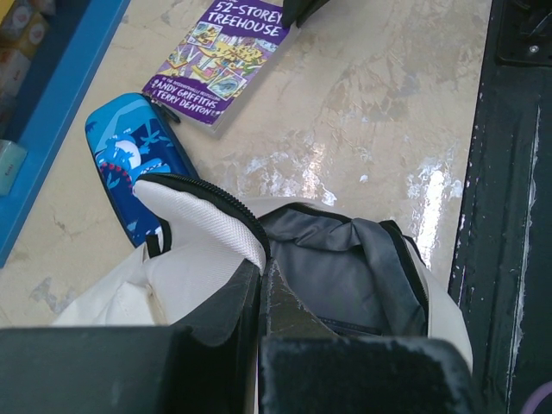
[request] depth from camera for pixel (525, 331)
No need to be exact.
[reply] About 312 millimeters.
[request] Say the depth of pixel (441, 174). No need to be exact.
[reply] About 375 millimeters.
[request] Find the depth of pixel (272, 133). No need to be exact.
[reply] About 423 millimeters.
